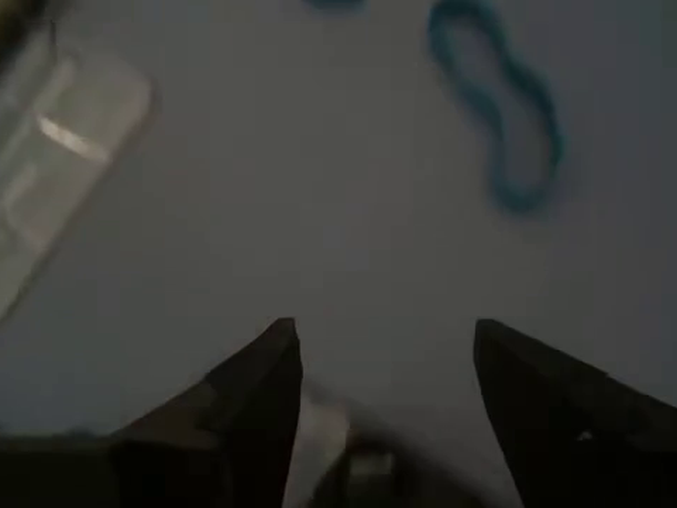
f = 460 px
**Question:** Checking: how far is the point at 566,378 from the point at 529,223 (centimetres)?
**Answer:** 20.7 centimetres

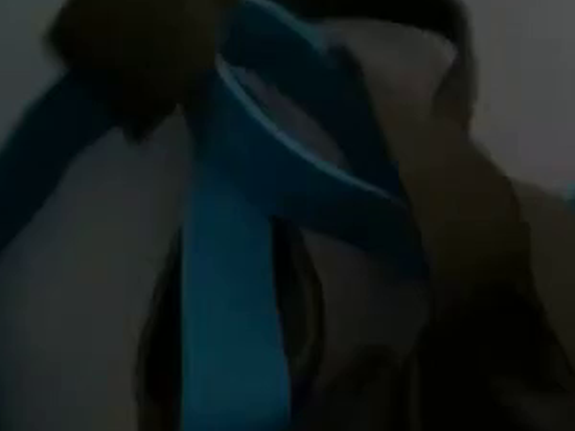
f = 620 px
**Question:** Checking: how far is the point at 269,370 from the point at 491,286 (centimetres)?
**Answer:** 3.6 centimetres

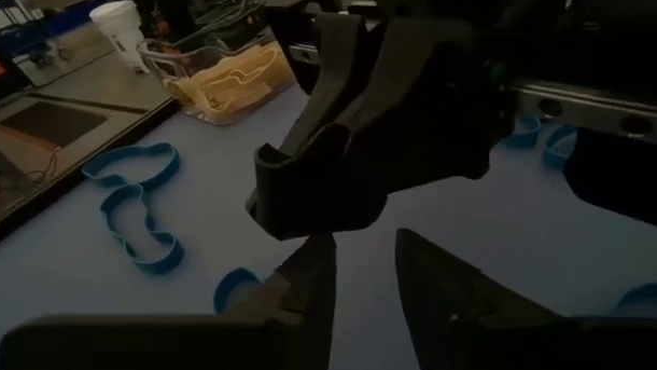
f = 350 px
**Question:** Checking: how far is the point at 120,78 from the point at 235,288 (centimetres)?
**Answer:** 404.7 centimetres

